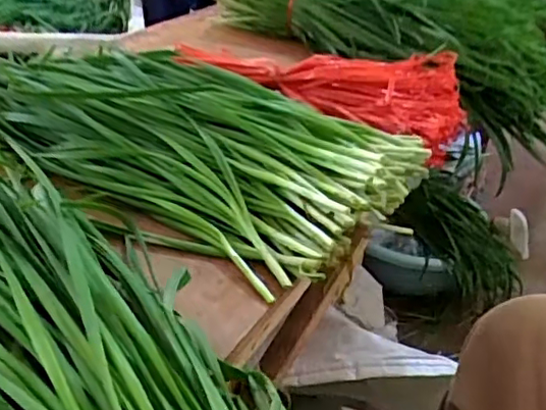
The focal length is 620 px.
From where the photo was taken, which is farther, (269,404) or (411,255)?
(411,255)

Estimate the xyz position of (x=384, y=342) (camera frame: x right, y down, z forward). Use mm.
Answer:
(106, 131, 589)

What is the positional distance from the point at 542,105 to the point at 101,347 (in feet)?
2.04

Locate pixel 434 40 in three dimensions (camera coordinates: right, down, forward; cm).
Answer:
(17.1, -17.4, 65.3)

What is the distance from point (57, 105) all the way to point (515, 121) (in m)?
0.51

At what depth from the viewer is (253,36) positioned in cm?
83.0

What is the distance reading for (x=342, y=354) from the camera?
0.58 meters

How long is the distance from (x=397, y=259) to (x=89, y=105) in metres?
0.63

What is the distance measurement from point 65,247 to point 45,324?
0.167 ft

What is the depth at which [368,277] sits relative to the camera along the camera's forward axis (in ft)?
3.25

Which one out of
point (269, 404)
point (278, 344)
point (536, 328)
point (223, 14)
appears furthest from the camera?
point (223, 14)

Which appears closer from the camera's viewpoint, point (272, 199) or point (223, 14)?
point (272, 199)

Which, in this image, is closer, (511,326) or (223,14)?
(511,326)

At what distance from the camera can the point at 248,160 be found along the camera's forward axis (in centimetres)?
49.3

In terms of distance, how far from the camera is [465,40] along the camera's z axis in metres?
0.68

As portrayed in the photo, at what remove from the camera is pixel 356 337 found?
58.6 centimetres

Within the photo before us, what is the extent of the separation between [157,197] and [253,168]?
8.0cm

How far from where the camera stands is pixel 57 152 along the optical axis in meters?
0.53

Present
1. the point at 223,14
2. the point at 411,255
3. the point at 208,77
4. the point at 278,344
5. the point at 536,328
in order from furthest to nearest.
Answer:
1. the point at 411,255
2. the point at 223,14
3. the point at 208,77
4. the point at 278,344
5. the point at 536,328

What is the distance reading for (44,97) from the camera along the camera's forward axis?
558 mm

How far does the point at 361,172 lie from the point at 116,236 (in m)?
0.19

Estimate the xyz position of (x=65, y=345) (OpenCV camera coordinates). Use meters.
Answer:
(-0.106, 0.072, 0.316)

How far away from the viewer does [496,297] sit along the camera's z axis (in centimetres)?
111.5
